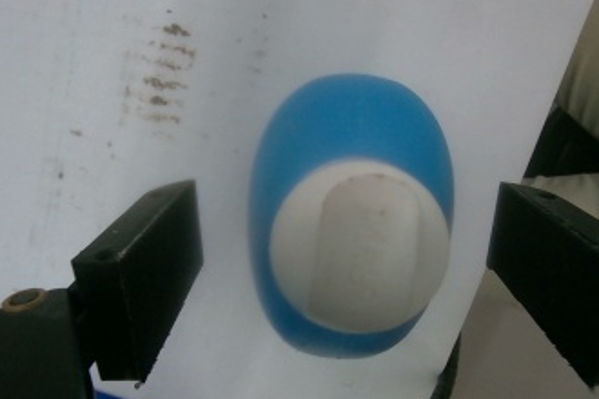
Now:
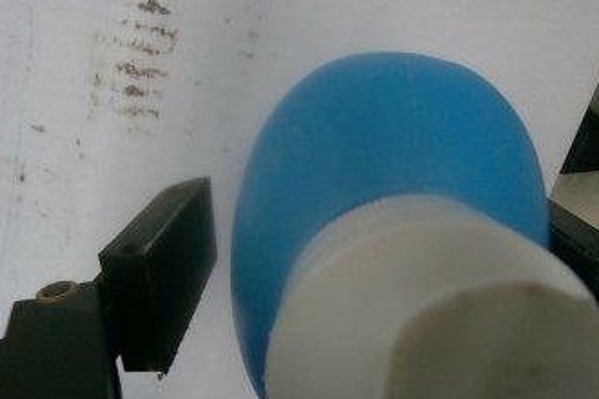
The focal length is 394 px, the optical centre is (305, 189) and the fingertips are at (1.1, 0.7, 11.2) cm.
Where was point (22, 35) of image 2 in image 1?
[65, 54]
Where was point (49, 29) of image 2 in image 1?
[88, 49]
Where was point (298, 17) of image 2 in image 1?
[298, 38]
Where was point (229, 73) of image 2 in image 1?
[239, 85]
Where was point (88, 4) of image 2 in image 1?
[121, 28]
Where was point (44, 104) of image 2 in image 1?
[82, 112]
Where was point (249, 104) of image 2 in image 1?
[256, 111]
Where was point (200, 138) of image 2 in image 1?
[214, 141]
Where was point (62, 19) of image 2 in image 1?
[99, 40]
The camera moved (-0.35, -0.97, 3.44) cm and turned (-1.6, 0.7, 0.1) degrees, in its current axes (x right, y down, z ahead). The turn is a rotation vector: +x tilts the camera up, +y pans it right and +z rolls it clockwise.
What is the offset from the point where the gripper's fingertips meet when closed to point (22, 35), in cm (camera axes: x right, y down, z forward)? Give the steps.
Match in image 1: (65, 54)
Lens distortion: small
Corrected for the turn = (65, 54) rotated by (1.6, -0.7, -0.1) degrees = (56, 41)
Parallax in x = 56 - 22 = 34 px
Pixels from centre = 56 - 305 = -249 px
Depth = (focal length × move right - pixels from centre × move ahead) / parallax = (394 × (-0.35) - (-249) × 3.44) / 34 = (-137.9 - (-856.56)) / 34 = 718.66 / 34 = 21.1 cm
Right of the camera ≈ -15.3 cm
Down from the camera ≈ -8.4 cm
Offset = (right, down, depth) - fingertips = (-15.3, -8.4, 21.1) - (1.1, 0.7, 11.2) = (-16.4, -9.1, 9.9) cm
Between the fingers? no
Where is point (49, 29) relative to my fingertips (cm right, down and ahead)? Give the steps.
Match in image 1: (88, 49)
Lens distortion: small
Corrected for the turn = (88, 49) rotated by (1.6, -0.7, -0.1) degrees = (79, 36)
Parallax in x = 79 - 49 = 30 px
Pixels from centre = 79 - 305 = -226 px
Depth = (focal length × move right - pixels from centre × move ahead) / parallax = (394 × (-0.35) - (-226) × 3.44) / 30 = (-137.9 - (-777.44)) / 30 = 639.54 / 30 = 21.3 cm
Right of the camera ≈ -14.0 cm
Down from the camera ≈ -8.8 cm
Offset = (right, down, depth) - fingertips = (-14.0, -8.8, 21.3) - (1.1, 0.7, 11.2) = (-15.1, -9.5, 10.1) cm
Between the fingers? no
